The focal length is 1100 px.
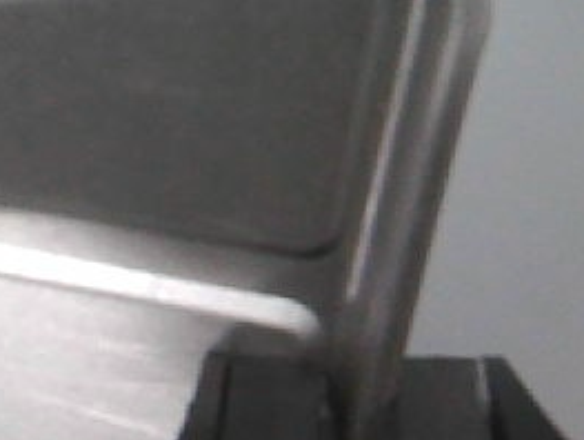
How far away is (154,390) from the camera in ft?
0.432

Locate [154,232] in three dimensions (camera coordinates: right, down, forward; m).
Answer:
(-0.016, 0.001, 0.127)

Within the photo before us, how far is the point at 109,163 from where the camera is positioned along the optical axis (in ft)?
0.410

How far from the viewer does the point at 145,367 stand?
131 millimetres

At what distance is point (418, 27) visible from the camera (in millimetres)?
110

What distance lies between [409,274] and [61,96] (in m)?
0.043

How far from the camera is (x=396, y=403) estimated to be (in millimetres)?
107

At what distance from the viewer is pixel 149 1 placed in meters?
0.116

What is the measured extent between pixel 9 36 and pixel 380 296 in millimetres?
49

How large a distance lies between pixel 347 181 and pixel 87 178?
3.0 cm

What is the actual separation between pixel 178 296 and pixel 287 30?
0.034 m

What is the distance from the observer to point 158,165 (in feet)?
0.407

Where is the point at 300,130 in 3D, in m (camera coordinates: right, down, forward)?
(0.001, -0.010, 0.119)

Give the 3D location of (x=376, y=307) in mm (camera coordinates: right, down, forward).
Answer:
(9, 9, 117)

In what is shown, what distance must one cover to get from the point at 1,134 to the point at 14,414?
0.117 feet

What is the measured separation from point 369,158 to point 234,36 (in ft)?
0.065

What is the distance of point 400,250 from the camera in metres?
0.116

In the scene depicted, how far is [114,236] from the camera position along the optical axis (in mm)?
128
